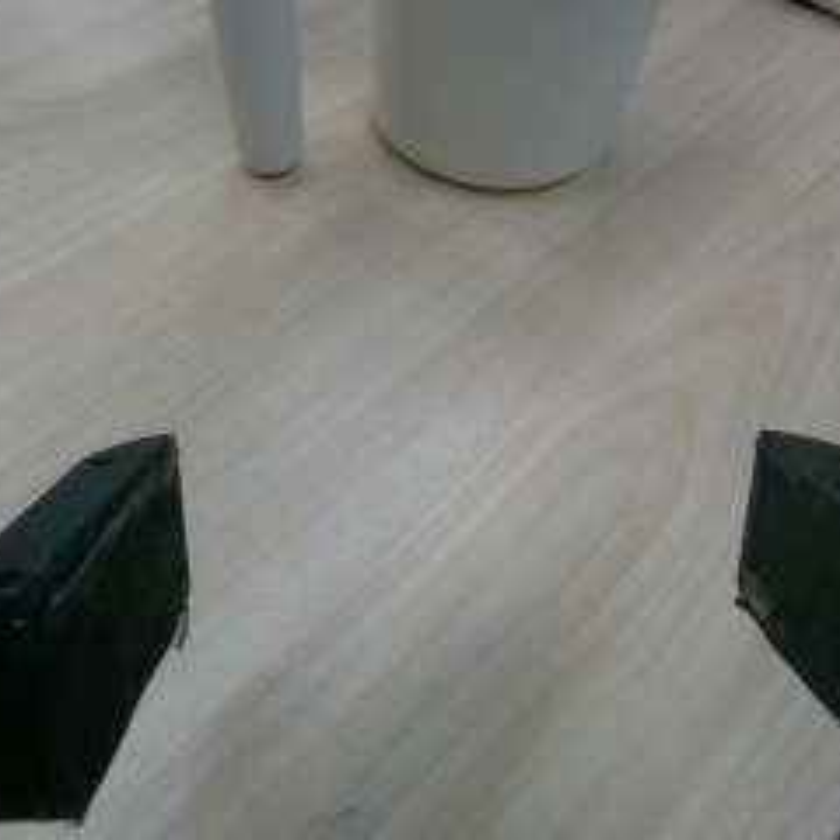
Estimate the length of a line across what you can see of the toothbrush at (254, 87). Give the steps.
Real size: about 1.7 cm
Edge pixels: (230, 90), (300, 84)
Size in the image = sqrt((300 - 230)^2 + (90 - 84)^2) = 70 px
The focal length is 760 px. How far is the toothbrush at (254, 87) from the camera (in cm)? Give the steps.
Distance = focal length * real size / size in the image = 760 * 1.7 / 70 = 18.5 cm
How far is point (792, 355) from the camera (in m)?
0.178
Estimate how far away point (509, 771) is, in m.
0.120
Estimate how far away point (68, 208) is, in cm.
19.0
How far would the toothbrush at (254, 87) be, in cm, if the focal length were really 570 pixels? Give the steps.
Distance = focal length * real size / size in the image = 570 * 1.7 / 70 = 13.8 cm
